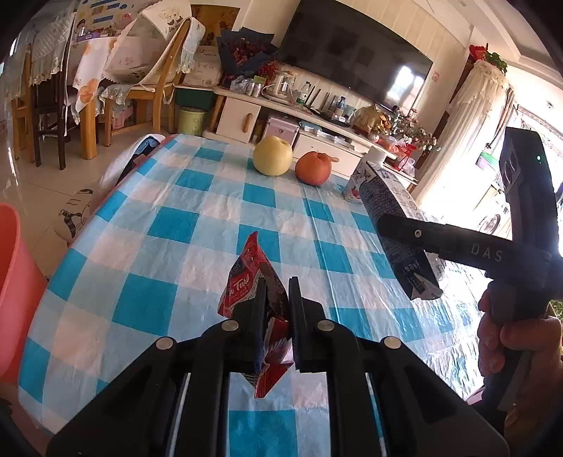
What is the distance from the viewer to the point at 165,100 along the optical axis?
1.14m

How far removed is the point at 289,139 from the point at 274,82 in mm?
427

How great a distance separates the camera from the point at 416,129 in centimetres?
151.4

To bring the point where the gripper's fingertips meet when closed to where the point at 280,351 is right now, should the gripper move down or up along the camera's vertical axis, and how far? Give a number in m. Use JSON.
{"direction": "down", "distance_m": 0.024}

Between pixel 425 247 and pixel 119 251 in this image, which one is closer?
pixel 425 247

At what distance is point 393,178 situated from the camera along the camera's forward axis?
0.19 meters

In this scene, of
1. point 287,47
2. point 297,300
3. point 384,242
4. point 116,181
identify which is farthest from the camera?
point 287,47

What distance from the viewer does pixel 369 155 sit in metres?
0.41

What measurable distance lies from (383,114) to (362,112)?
0.19 metres

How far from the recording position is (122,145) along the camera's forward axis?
3.723 ft

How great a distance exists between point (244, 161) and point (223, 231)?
224 millimetres

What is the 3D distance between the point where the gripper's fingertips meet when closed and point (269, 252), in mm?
141

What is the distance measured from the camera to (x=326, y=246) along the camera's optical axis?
31.9 centimetres

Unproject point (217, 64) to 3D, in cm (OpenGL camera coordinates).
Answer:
(-42.5, 116.4, -114.5)

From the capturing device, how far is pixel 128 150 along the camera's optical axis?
29.5cm

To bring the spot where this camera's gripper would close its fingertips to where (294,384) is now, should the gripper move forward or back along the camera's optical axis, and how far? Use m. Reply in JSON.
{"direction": "forward", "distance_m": 0.026}

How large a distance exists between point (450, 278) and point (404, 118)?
1.69m

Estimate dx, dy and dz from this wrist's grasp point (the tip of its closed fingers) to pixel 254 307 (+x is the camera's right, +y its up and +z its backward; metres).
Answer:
(-0.010, 0.002, 0.043)

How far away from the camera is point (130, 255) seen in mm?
192

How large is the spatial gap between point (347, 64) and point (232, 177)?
1.58m

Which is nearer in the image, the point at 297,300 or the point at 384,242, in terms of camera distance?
the point at 297,300

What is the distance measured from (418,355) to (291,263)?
22.8 centimetres

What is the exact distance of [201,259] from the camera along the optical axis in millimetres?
226

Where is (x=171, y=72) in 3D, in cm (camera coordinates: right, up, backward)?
(-64.4, 95.0, -92.8)

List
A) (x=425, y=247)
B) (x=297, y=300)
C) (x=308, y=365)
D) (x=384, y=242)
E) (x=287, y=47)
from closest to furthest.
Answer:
(x=308, y=365) < (x=297, y=300) < (x=425, y=247) < (x=384, y=242) < (x=287, y=47)

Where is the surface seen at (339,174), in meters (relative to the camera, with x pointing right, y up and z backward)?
(0.474, 0.426, -1.589)
